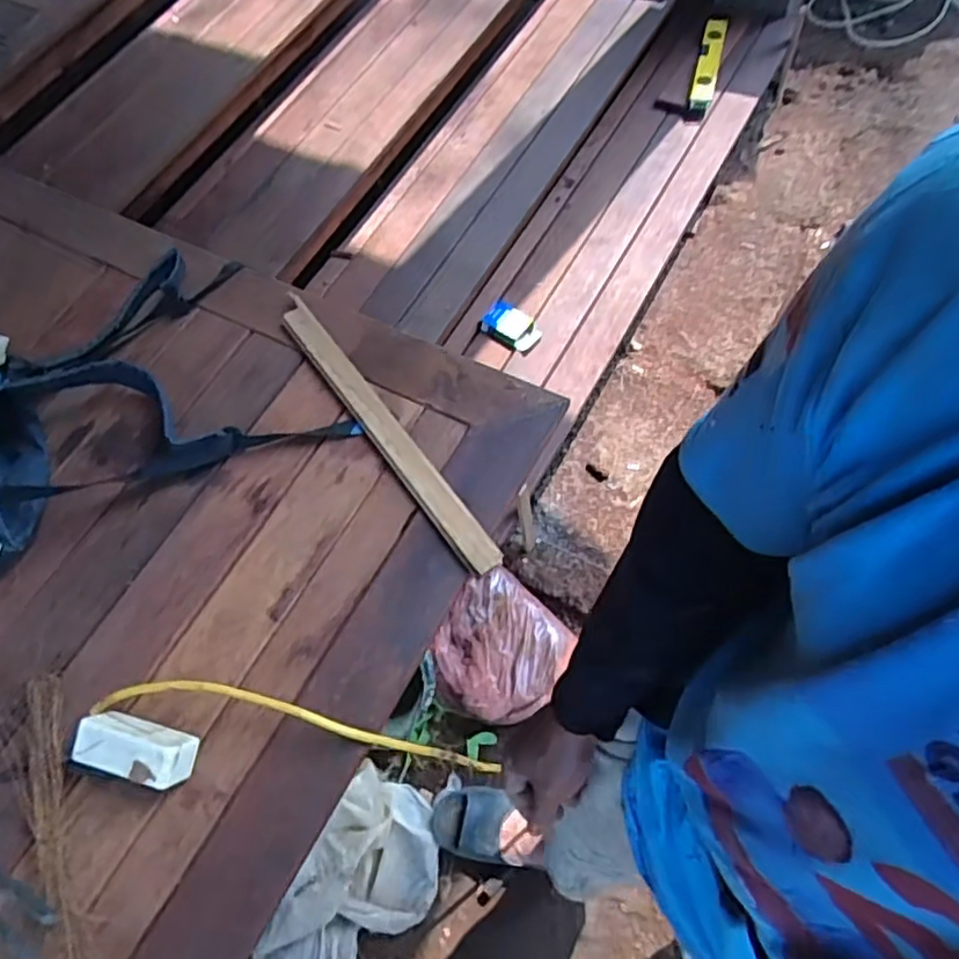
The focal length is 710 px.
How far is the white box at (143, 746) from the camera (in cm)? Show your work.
Opposite edges: (76, 731), (193, 769)
Physical size ~ 12.1 cm
Apparent size = sqrt((193 - 76)**2 + (769 - 731)**2) = 123 px
Distance from the camera = focal length * physical size / apparent size = 710 * 12.1 / 123 = 69.8 cm
